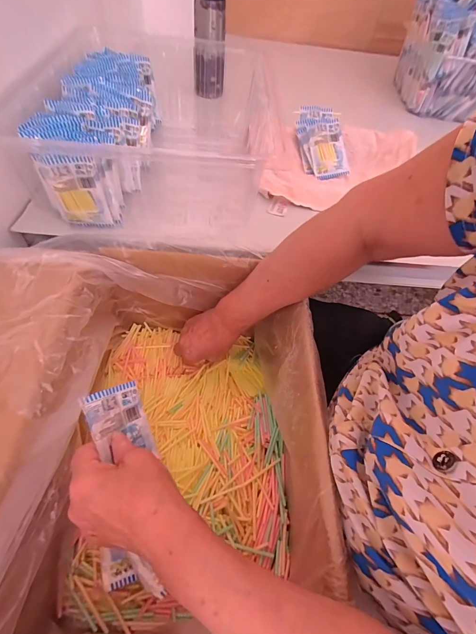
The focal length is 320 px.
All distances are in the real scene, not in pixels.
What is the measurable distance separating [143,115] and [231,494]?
585mm

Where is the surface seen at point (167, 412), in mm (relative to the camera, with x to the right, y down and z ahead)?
(-103, 141, 458)

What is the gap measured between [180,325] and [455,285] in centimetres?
38.6

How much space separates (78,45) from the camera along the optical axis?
578mm

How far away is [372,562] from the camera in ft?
0.739

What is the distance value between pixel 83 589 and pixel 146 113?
25.51 inches

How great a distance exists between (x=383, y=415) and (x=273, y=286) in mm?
185

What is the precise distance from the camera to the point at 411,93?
2.744ft

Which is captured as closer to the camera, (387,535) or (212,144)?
(387,535)

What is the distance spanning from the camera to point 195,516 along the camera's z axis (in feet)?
0.744

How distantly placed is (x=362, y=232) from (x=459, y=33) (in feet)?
2.498

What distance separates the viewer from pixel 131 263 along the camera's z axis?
40.3 centimetres

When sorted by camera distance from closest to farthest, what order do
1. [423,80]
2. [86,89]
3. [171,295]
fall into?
1. [171,295]
2. [86,89]
3. [423,80]

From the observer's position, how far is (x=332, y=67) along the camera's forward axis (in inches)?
49.96

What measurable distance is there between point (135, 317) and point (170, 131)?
40.1 centimetres

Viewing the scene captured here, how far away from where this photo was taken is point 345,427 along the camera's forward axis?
264mm

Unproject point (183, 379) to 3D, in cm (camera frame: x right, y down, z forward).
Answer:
(-8.6, 9.8, 49.2)

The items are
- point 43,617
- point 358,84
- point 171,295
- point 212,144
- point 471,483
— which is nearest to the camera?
point 471,483

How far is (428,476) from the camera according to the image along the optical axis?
0.204 metres

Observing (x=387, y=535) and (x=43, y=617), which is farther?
(x=43, y=617)

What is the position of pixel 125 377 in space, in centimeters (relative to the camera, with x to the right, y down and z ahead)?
(-17.2, 9.3, 48.0)

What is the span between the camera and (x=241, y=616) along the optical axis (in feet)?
0.611
